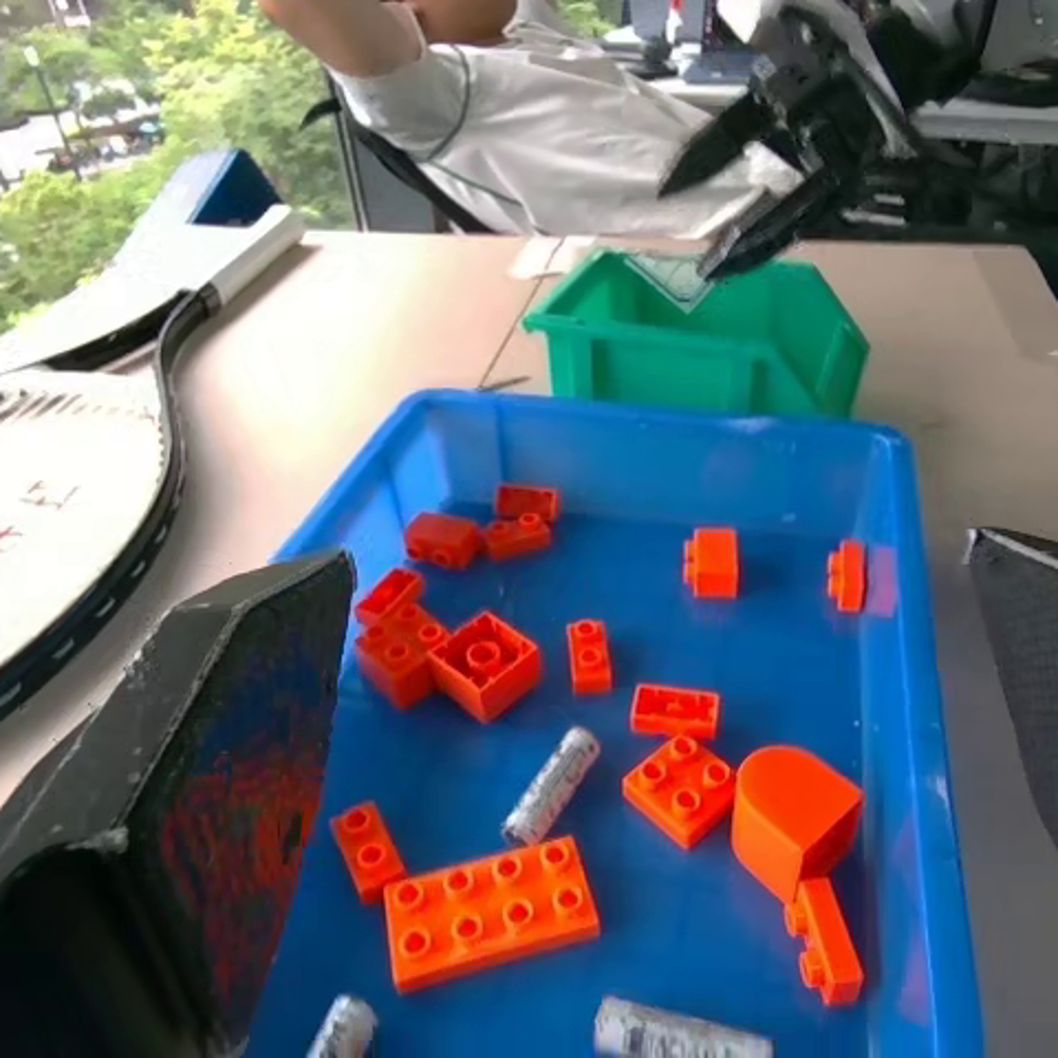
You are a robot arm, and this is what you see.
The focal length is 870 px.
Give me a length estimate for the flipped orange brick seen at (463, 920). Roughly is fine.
Taking its longest dimension, the flipped orange brick seen at (463, 920) measures about 59 millimetres.
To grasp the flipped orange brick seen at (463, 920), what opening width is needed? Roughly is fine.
The real width of the flipped orange brick seen at (463, 920) is roughly 30 millimetres.
